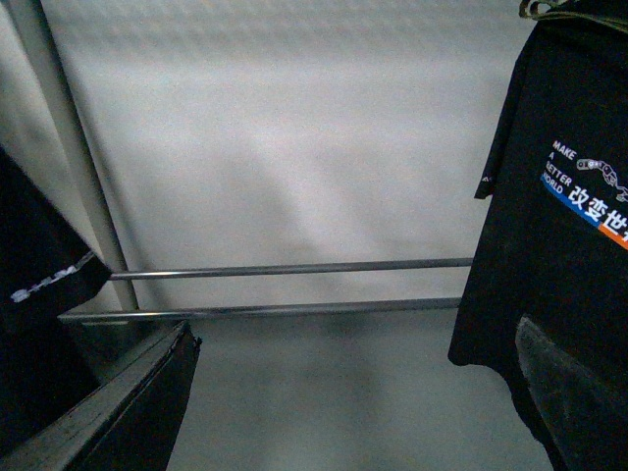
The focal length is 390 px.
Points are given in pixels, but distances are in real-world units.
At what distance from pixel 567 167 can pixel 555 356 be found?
0.654 meters

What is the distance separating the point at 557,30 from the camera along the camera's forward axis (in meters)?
0.592

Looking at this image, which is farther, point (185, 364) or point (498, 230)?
point (498, 230)

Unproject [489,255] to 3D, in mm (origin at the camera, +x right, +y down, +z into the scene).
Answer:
(347, 31, 774)

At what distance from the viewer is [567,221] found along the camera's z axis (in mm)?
639

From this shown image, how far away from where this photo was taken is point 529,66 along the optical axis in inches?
24.64

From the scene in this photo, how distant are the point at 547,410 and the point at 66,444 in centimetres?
9.6

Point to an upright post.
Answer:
(69, 158)

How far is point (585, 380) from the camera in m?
0.075

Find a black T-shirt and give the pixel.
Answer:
(559, 246)

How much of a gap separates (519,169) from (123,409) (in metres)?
0.749

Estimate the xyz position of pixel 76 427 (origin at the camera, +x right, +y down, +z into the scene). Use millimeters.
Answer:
(-39, 31, 64)

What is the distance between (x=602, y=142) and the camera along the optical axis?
0.551m

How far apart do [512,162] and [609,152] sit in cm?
15.9

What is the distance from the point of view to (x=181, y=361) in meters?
0.089

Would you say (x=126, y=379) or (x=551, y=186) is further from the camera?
(x=551, y=186)

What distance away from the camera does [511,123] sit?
691 millimetres

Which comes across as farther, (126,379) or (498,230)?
(498,230)

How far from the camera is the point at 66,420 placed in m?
0.068
